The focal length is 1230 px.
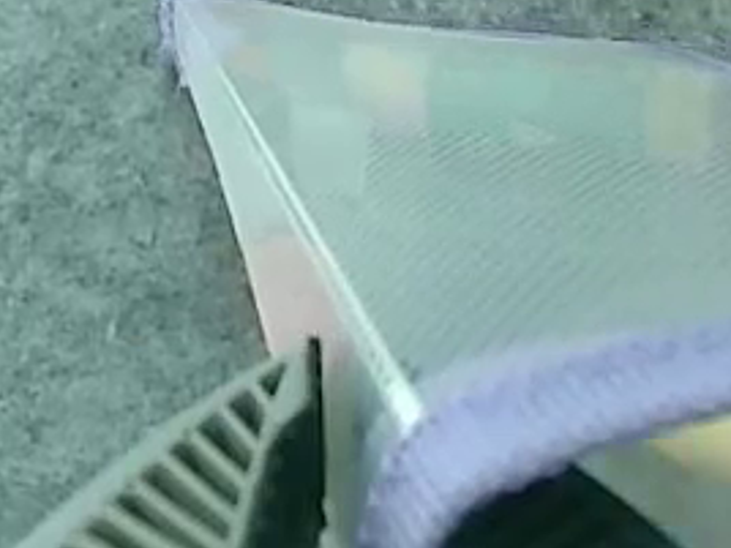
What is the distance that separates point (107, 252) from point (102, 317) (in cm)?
1.5

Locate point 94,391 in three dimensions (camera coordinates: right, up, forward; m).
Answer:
(-0.058, -0.025, 0.271)

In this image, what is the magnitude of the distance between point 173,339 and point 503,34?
0.114 metres

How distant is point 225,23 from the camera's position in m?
0.264

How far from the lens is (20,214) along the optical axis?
0.274 metres

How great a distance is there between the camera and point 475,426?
0.108 metres

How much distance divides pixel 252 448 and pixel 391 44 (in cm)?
17.4

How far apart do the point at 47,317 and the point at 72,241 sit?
0.018 meters

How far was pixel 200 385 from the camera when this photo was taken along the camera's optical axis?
0.277 m

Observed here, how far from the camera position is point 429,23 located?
1.010 ft

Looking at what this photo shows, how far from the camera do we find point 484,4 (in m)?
0.313

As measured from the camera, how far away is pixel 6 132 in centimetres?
27.7

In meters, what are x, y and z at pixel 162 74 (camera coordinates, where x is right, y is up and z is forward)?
(-0.048, 0.047, 0.288)

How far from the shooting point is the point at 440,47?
28.2cm

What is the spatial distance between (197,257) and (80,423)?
44 mm

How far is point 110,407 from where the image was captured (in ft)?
0.891

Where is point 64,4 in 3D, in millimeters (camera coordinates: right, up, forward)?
(-70, 63, 285)
